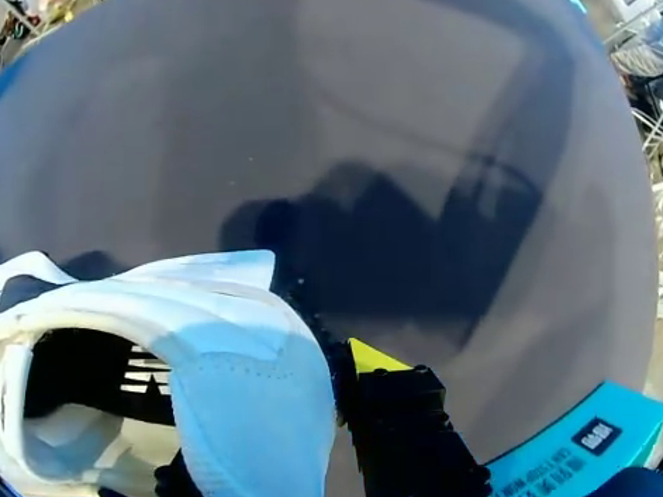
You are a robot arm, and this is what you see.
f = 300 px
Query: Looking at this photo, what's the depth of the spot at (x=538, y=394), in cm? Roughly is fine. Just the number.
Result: 25
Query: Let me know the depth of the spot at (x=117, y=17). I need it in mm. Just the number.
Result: 193
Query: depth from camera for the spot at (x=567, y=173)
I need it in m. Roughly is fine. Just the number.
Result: 0.25
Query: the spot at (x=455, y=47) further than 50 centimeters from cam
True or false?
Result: false
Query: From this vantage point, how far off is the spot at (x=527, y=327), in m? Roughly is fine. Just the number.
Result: 0.24
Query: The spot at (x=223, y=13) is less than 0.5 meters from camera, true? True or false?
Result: true
